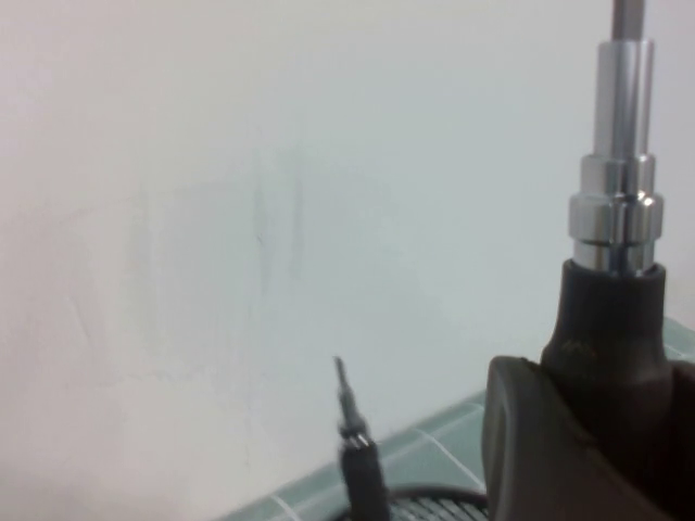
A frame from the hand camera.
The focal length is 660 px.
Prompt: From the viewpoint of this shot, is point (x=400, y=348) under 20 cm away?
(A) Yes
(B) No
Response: (B)

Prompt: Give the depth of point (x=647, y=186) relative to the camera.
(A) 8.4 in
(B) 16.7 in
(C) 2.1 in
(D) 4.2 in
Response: (D)

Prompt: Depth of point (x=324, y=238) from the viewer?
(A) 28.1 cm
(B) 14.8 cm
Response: (A)

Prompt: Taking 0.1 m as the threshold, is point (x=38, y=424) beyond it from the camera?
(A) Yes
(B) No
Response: (A)

